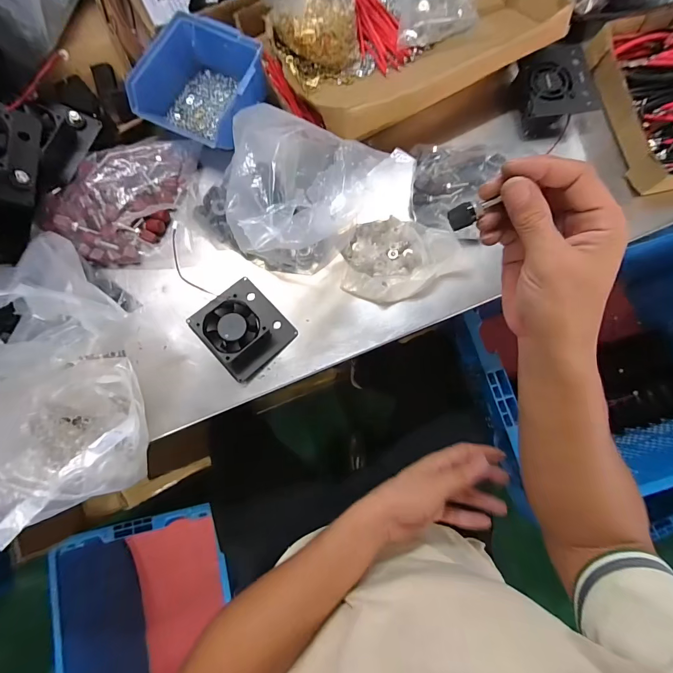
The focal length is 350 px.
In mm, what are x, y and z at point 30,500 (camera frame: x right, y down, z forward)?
(-268, 143, 305)

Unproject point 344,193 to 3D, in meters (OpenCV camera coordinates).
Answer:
(0.008, -0.138, 0.335)

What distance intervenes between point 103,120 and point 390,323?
0.42 m

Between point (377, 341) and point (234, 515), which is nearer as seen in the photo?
point (377, 341)

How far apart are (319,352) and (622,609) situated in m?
0.33

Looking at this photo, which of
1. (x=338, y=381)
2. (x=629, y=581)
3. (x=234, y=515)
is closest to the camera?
(x=629, y=581)

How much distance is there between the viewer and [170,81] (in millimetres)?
452

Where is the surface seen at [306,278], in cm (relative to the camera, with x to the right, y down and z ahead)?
(-3.8, -7.4, 44.4)

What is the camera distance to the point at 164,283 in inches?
16.95

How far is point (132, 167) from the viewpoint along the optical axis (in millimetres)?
412

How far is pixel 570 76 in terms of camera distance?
17.30 inches

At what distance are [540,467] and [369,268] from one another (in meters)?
0.26

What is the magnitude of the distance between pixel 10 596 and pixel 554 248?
1.83 m

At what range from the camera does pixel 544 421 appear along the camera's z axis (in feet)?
0.94

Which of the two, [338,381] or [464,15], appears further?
[338,381]

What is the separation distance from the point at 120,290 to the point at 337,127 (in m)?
0.31

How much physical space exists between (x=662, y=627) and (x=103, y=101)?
0.75 m

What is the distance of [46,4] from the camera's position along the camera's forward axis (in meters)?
0.38

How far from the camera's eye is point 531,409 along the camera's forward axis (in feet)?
0.95

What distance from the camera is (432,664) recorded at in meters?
0.28

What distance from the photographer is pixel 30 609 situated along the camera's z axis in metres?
1.20

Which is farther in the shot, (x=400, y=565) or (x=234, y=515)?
(x=234, y=515)

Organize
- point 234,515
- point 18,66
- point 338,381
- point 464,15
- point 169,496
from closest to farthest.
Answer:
point 18,66 → point 464,15 → point 234,515 → point 169,496 → point 338,381
